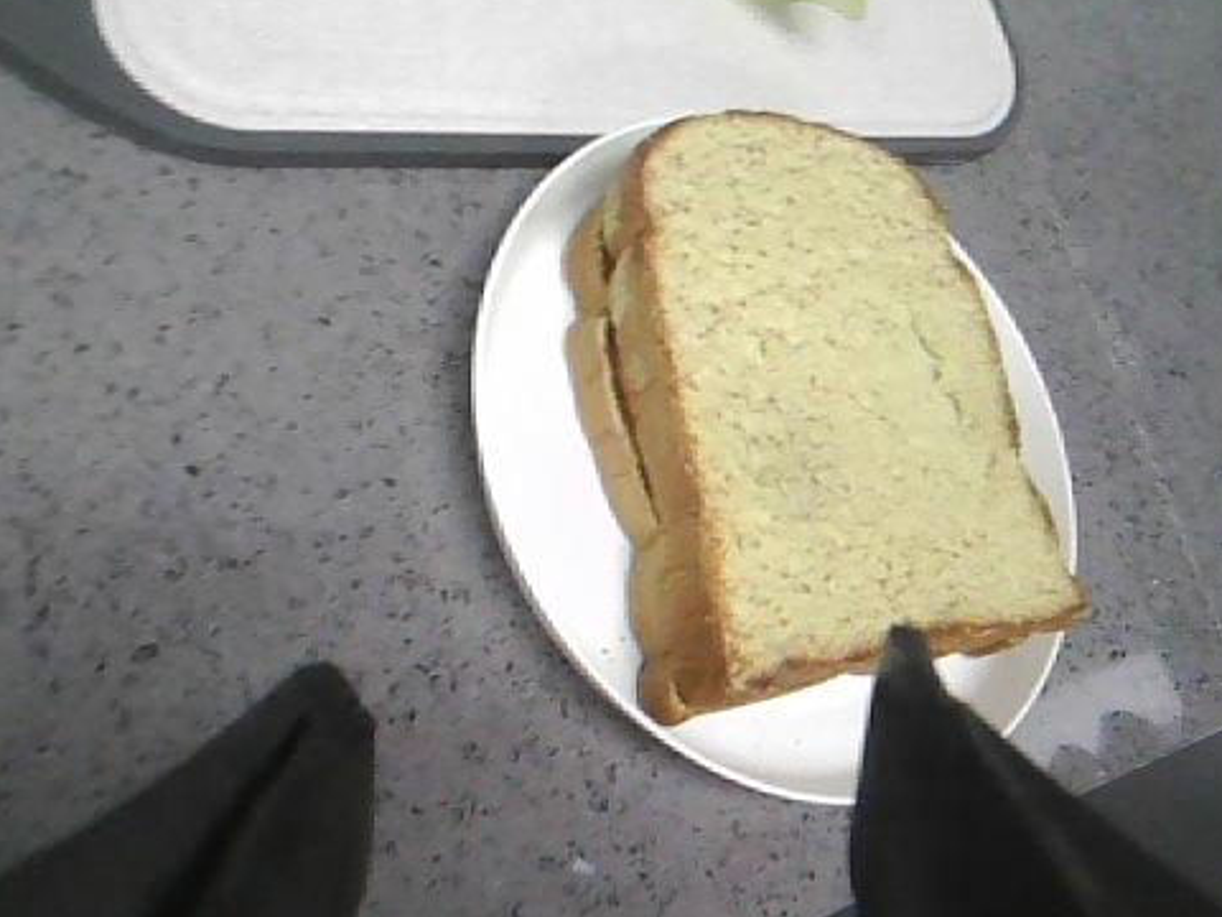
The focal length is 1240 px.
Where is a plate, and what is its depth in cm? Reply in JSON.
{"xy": [787, 745], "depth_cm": 30.0}
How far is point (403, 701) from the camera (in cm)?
26.5
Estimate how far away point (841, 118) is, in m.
0.388
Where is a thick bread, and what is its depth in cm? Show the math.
Location: (793, 401)
Opposite edges: (743, 112), (867, 669)
Size in the image = √((867 - 743)² + (669 - 112)²) = 571 px
Real size ≈ 14.1 cm
Depth = focal length · real size / size in the image = 1240 · 14.1 / 571 = 30.6 cm
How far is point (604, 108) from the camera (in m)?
0.339
